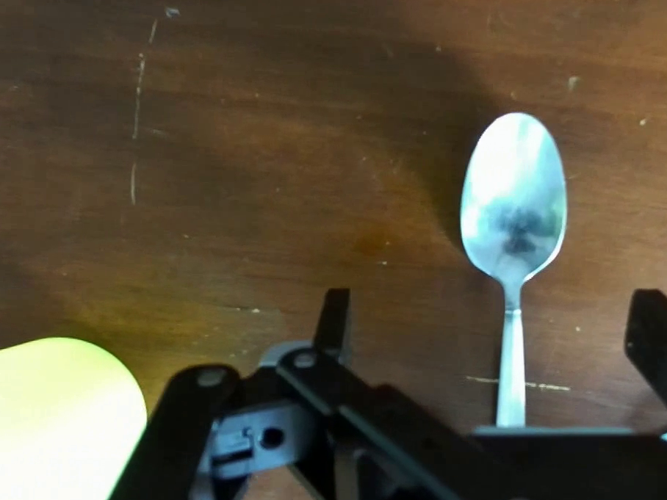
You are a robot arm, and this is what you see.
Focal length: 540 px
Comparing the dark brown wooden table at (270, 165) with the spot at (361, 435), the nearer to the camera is the spot at (361, 435).
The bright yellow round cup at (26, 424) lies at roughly 6.1 inches from the camera.
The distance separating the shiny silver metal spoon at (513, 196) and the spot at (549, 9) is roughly 2.4 inches.
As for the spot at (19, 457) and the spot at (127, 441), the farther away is the spot at (127, 441).
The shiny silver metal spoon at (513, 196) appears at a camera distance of 6.6 inches.
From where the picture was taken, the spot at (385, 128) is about 7.0 inches away.
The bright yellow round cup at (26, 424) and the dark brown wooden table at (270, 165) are 4.0 inches apart.
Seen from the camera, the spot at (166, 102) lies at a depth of 7.4 inches.
